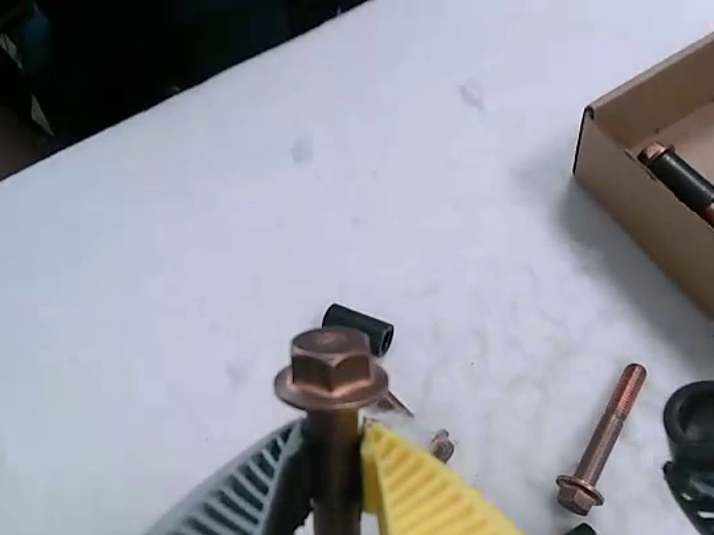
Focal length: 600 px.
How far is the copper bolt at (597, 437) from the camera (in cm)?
28.7
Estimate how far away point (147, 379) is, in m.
0.352
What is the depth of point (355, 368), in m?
0.111
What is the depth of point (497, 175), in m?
0.350
